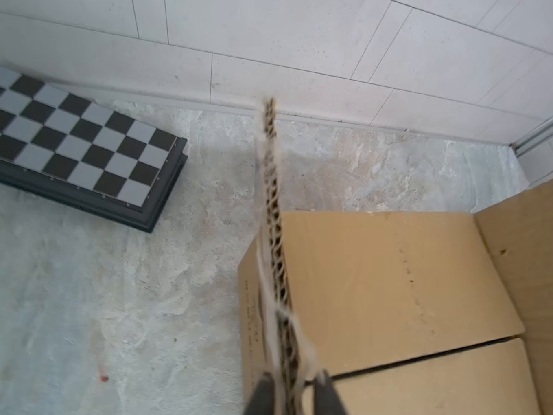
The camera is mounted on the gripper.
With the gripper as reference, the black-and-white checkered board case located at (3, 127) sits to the left.
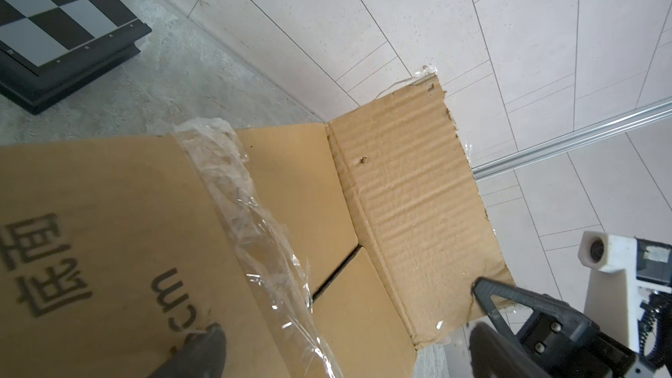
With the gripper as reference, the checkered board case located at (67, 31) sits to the left.
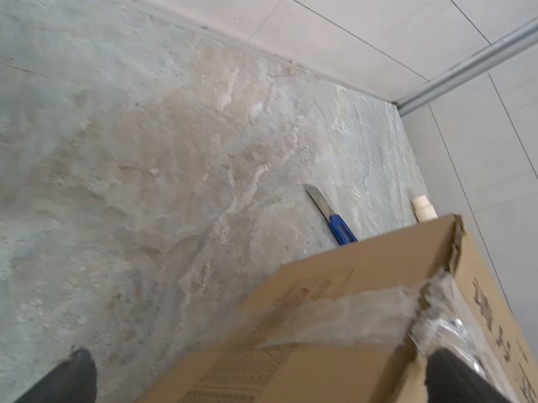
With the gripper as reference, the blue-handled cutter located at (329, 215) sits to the right.
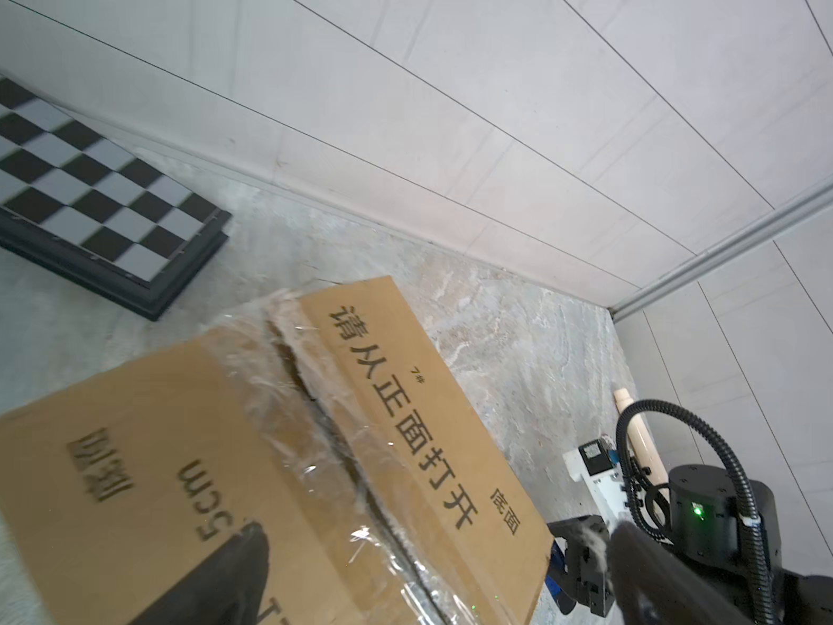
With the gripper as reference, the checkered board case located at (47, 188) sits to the left.
